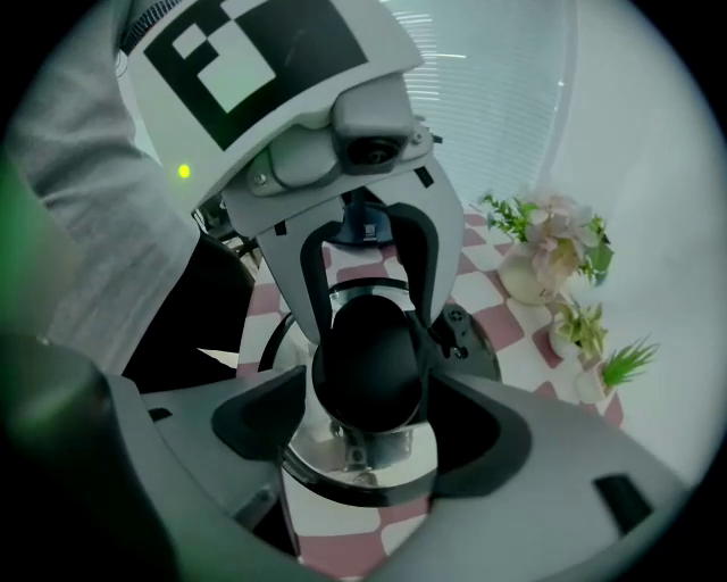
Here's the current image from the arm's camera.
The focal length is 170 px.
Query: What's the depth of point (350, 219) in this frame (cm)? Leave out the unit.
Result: 25.3
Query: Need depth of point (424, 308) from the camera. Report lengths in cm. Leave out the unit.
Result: 12.3
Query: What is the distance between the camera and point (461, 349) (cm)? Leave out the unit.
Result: 13.1
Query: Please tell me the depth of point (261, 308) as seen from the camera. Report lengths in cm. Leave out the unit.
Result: 23.6
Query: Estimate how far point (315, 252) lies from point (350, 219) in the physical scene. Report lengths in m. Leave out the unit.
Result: 0.160
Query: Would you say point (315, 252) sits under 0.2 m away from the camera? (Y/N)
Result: Y
